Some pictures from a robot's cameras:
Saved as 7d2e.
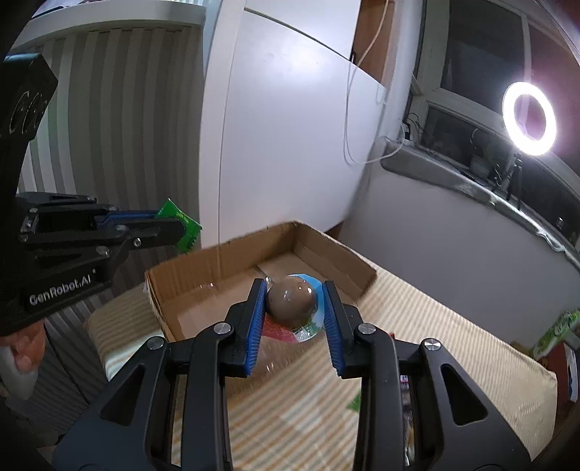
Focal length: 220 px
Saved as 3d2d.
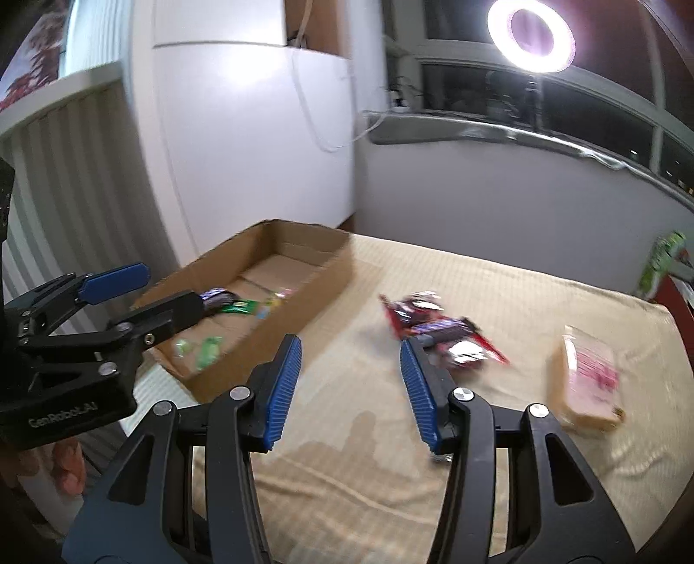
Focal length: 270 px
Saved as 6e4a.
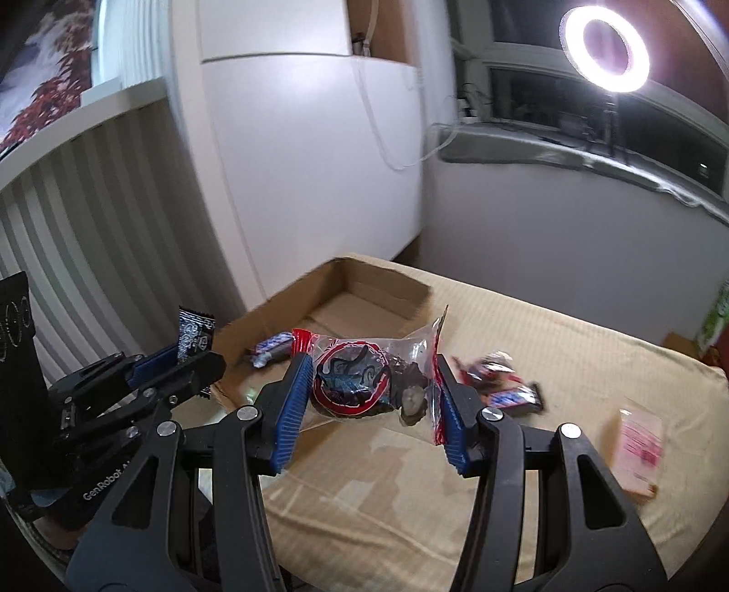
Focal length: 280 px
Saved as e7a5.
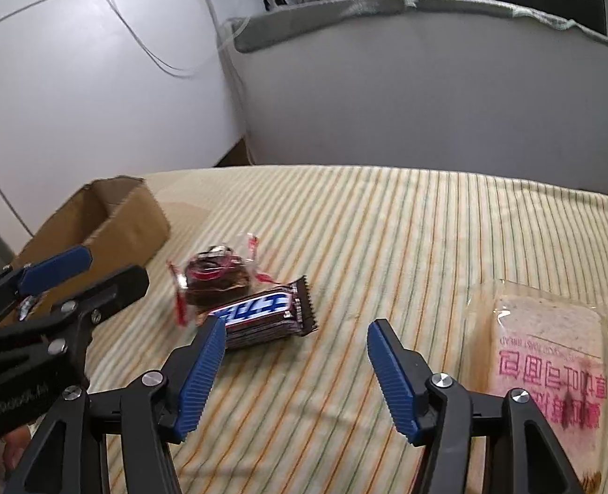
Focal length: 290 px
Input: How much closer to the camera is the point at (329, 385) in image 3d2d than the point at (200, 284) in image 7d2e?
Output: 0.050m
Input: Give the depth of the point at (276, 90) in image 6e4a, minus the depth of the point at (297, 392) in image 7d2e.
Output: 0.129m
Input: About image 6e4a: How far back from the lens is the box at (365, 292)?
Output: roughly 0.415m
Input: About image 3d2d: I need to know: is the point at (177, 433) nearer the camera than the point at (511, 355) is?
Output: yes
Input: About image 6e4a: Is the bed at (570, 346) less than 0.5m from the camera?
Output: yes
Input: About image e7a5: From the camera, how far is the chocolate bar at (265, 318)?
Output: roughly 0.157m
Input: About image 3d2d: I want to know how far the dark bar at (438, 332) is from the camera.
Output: roughly 0.241m
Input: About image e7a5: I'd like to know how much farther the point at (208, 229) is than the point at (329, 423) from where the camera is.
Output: roughly 0.132m
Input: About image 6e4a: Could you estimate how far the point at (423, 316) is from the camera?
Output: roughly 0.320m
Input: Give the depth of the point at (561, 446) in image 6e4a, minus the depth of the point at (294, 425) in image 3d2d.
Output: -0.137m
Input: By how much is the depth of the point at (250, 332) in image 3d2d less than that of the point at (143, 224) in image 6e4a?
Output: 0.122m
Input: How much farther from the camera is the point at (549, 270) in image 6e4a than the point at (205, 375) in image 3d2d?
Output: 0.536m
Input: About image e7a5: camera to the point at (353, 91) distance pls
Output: roughly 0.599m
